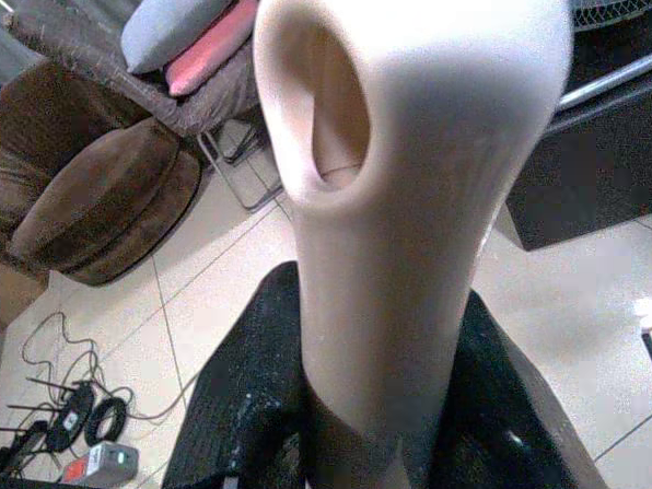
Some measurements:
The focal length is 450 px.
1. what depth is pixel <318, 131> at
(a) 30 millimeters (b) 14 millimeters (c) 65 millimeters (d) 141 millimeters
c
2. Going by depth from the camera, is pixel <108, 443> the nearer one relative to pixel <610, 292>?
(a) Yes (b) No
b
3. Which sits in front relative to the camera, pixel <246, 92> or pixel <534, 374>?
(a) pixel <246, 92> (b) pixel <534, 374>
b
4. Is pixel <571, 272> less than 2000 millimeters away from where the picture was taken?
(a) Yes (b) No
a
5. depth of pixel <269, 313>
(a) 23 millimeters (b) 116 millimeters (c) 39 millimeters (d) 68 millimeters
d
